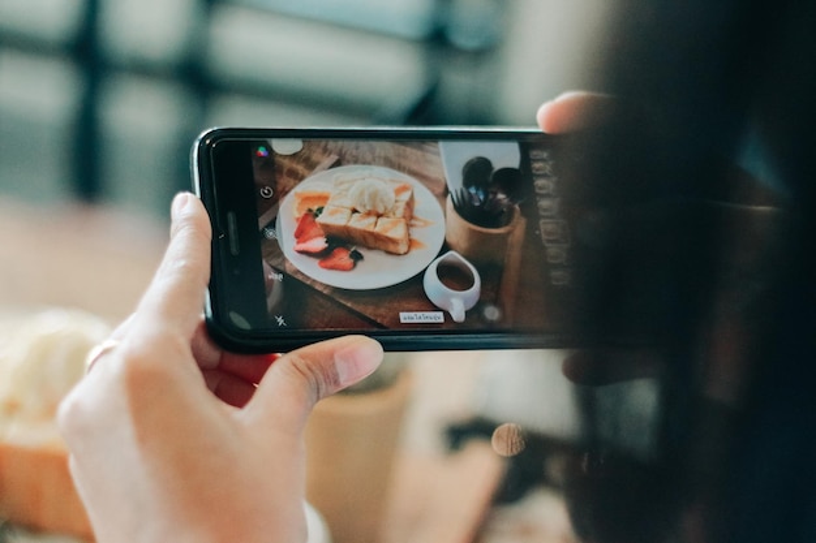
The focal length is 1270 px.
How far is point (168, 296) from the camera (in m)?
0.346
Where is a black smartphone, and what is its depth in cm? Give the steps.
Pixel: (385, 237)
Edge pixels: (213, 229), (570, 245)
Size in the image = √((570 − 213)² + (245 − 229)²) = 357 px
Real size ≈ 11.2 cm
Distance = focal length × real size / size in the image = 1270 × 11.2 / 357 = 39.8 cm
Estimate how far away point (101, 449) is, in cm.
33.8
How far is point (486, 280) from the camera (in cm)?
39.8
